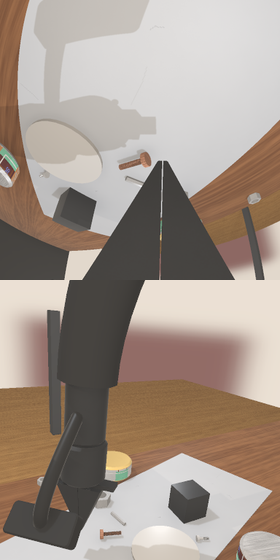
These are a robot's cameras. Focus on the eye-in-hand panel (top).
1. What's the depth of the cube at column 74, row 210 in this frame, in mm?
Somewhere near 211 millimeters.
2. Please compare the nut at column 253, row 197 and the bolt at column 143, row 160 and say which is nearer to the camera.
The bolt is closest.
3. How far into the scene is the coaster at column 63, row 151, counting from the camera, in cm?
16.6 centimeters.
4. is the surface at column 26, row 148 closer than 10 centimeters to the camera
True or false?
false
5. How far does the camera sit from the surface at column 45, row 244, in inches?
Roughly 36.6 inches.
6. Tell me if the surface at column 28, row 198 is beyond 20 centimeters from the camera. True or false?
true
